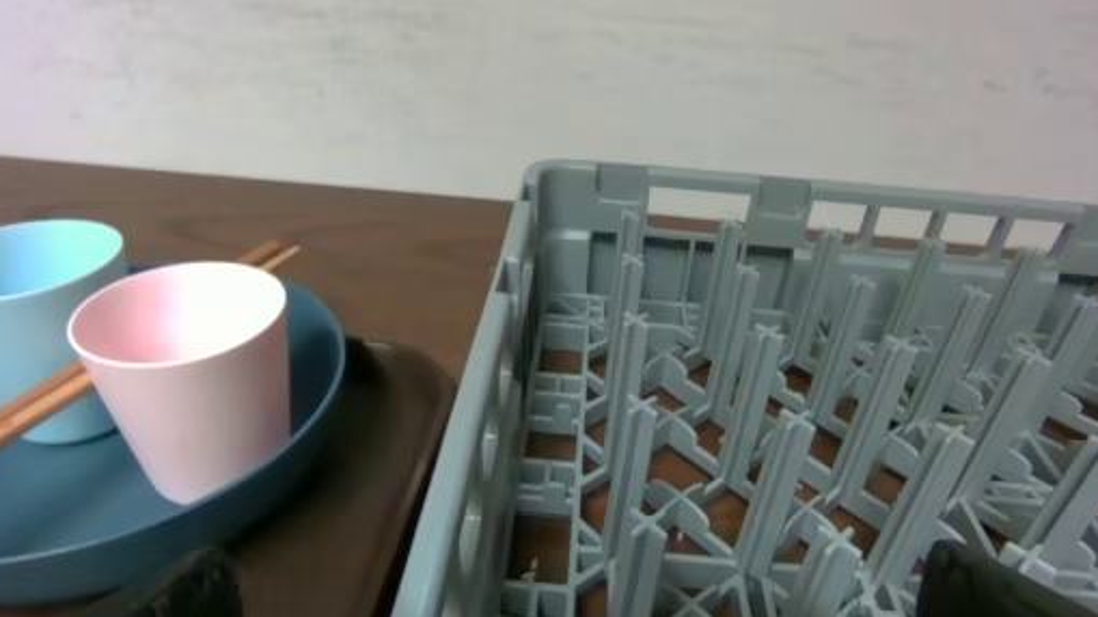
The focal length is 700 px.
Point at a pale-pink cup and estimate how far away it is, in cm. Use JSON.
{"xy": [177, 333], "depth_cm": 29.9}
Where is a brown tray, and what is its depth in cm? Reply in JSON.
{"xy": [322, 555], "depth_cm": 28.1}
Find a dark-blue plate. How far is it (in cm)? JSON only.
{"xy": [48, 525], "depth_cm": 28.2}
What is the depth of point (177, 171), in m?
0.616
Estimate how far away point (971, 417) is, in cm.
36.5
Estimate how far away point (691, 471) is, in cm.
33.0
